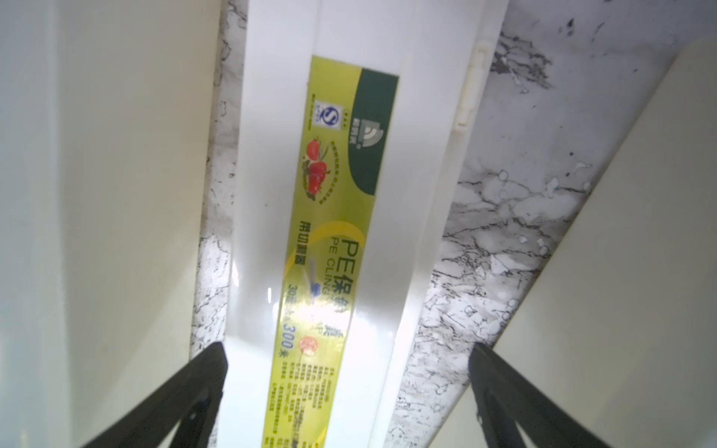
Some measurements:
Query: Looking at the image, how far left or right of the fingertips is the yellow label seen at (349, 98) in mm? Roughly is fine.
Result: 1 millimetre to the left.
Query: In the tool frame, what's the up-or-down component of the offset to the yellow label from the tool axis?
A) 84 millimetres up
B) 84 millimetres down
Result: A) 84 millimetres up
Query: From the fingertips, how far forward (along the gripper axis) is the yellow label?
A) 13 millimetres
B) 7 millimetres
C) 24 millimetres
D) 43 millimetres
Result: C) 24 millimetres
